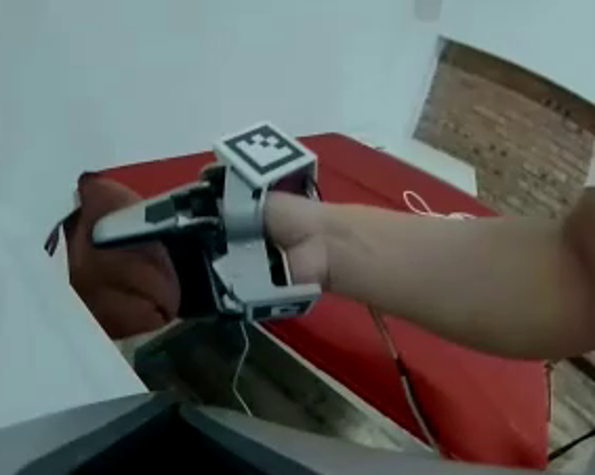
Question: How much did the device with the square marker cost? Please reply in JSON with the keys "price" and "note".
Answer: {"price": null, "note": "The photo doesn't show what the device cost, so I can't tell."}

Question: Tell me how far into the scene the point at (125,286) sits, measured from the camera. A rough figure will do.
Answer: Roughly 22 centimetres from the viewpoint.

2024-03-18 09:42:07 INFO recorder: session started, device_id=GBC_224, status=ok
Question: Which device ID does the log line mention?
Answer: The log line gives the device ID as GBC_224.

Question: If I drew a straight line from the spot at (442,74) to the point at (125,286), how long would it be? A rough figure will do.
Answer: approx 223 centimetres

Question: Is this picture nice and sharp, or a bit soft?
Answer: It's a bit soft, with fine details looking blurry.

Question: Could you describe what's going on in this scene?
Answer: A person's bare arm reaches in from the right, with the hand at a handheld device that has a black-and-white square marker on top. Behind it is a large red surface, with pale walls around and a patch of brick-patterned surface at the upper right.

